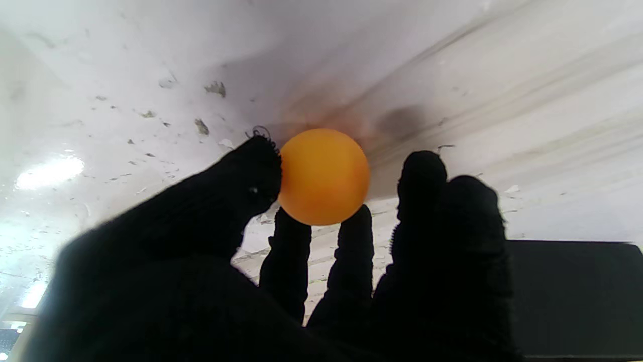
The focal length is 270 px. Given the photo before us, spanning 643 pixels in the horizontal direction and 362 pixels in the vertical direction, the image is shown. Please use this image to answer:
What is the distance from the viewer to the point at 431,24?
0.086 m

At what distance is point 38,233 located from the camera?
0.214m

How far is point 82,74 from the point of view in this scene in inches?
4.01

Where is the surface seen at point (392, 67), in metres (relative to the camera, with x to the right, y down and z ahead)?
(0.026, -0.041, 0.098)

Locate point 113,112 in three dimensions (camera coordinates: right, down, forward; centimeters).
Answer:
(-8.8, -3.0, 11.6)

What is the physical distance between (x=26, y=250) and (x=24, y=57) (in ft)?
0.791

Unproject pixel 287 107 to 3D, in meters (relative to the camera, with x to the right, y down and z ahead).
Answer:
(-0.013, -0.031, 0.112)

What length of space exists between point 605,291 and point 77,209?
0.366 metres

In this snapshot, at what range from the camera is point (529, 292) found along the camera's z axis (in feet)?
0.604

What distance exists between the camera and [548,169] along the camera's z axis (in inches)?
5.53

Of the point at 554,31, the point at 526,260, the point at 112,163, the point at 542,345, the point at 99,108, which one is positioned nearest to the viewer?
the point at 554,31

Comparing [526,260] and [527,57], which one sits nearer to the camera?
[527,57]

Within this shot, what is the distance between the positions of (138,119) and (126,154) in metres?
0.029

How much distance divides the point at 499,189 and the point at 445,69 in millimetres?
92

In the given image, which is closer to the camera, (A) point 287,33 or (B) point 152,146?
(A) point 287,33

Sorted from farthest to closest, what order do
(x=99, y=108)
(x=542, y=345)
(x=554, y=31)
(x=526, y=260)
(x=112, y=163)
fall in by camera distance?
1. (x=526, y=260)
2. (x=542, y=345)
3. (x=112, y=163)
4. (x=99, y=108)
5. (x=554, y=31)

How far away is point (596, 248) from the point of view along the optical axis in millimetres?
206

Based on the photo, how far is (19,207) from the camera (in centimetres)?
18.3

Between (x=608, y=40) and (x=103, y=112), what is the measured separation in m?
0.191

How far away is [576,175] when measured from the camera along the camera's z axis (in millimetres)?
145

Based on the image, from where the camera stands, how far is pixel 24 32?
9.0 centimetres

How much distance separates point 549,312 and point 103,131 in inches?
10.89

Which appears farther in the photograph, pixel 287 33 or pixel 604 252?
pixel 604 252
